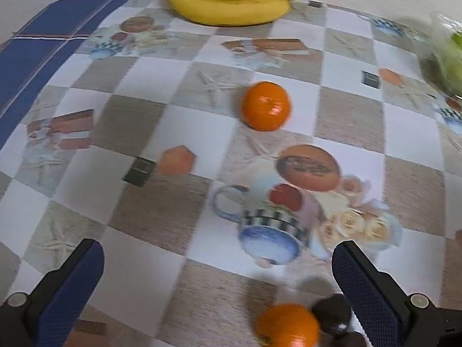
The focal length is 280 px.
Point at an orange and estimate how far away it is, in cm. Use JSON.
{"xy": [267, 104], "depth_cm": 20.3}
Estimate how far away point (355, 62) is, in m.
0.265
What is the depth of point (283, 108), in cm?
20.5
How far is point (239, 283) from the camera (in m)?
0.169
